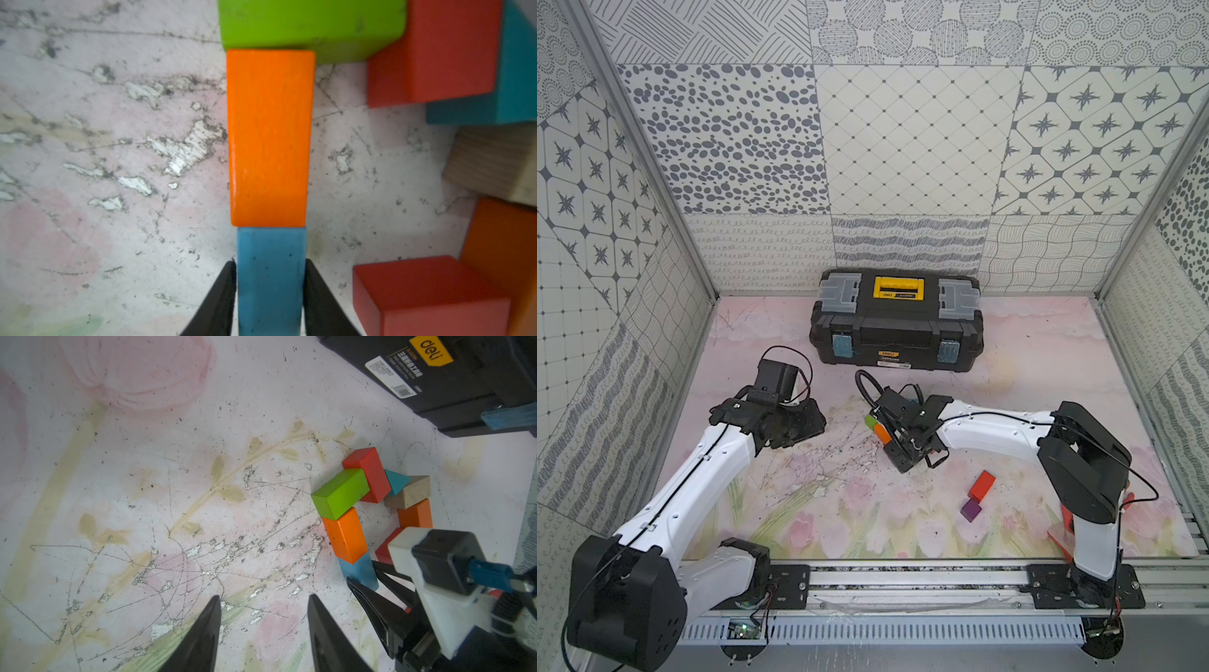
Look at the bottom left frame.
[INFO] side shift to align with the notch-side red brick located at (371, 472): right 12.7 cm
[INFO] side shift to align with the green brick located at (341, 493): right 8.5 cm
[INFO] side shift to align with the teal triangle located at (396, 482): right 17.1 cm
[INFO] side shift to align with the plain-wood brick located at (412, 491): right 20.3 cm
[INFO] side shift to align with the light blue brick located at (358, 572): right 11.6 cm
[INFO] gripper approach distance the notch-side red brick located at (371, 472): 15.2 cm
